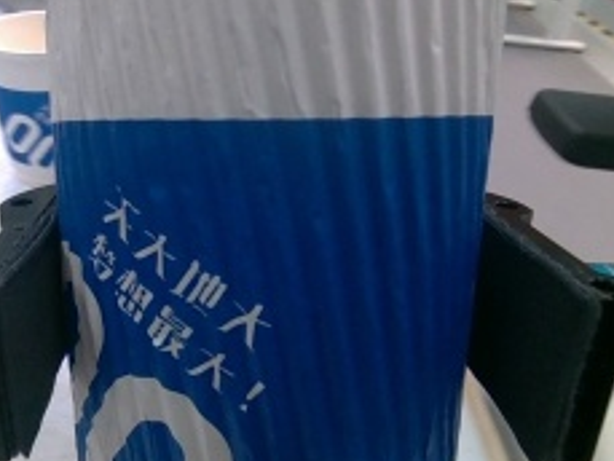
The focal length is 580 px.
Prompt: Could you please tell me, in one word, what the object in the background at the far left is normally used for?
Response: Drinking

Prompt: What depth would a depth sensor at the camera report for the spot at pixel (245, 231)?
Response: ~2.6 inches

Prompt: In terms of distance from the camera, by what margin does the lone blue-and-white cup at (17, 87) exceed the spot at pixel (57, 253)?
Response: ~8.5 inches

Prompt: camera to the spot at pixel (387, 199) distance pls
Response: ~2.7 inches

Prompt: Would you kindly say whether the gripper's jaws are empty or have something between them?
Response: The jaws have something between them.

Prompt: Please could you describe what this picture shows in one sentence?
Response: A ribbed blue and silver-grey paper cup or sleeve with Chinese writing on it sits between two black gripper jaws, with another blue-and-white cup partly visible behind it on the left.

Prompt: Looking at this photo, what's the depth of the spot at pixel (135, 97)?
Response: ~2.6 inches

